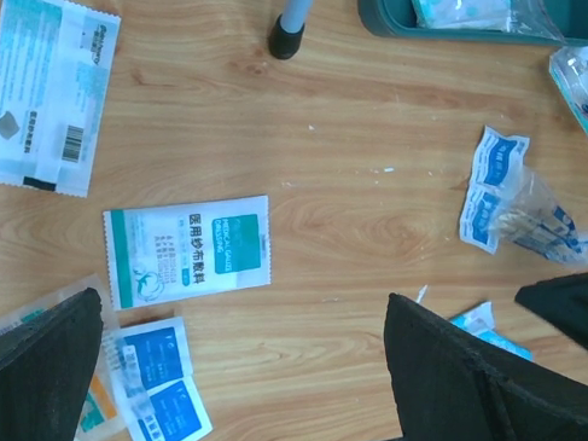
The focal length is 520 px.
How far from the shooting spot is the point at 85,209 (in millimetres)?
288

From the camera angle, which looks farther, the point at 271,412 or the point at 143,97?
the point at 271,412

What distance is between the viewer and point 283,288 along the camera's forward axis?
35.4cm

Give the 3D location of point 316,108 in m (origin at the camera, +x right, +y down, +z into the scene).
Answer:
(0.014, -0.074, 0.352)

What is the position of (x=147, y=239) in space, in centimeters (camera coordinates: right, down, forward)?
(-8.8, 1.2, 30.5)

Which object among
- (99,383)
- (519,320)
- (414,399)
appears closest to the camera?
(414,399)

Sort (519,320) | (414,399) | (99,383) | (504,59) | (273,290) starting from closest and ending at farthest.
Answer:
1. (414,399)
2. (99,383)
3. (273,290)
4. (504,59)
5. (519,320)

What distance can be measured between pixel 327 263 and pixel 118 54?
0.19m

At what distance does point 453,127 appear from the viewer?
1.341 ft

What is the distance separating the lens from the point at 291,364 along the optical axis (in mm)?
364

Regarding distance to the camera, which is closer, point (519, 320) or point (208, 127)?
point (208, 127)

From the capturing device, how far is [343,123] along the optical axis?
36.3 cm

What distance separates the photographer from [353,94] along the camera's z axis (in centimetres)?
36.4

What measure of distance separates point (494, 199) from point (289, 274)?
18.8cm

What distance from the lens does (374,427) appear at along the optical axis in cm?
40.6

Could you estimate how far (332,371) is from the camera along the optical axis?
1.250 feet

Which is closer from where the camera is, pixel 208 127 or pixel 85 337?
pixel 85 337

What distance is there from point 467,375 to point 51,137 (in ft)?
0.83

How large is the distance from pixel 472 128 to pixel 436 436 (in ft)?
1.13

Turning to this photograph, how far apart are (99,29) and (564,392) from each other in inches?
11.01

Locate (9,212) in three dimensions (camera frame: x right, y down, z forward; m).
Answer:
(-0.155, -0.005, 0.269)

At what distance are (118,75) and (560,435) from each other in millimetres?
280

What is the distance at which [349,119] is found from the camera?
365mm
